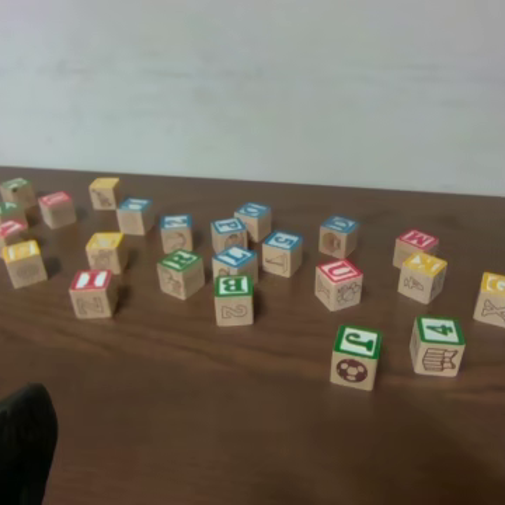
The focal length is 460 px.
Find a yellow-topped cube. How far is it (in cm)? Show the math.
Location: (498, 300)
Edge pixels: (493, 323), (504, 277)
Apparent size = sqrt((504 - 493)^2 + (323 - 277)^2) = 47 px
Actual size ≈ 3.9 cm
Depth = focal length * actual size / apparent size = 460 * 3.9 / 47 = 38.2 cm
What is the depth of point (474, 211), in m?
0.552
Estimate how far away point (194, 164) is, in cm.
64.3
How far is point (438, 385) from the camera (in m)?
0.318
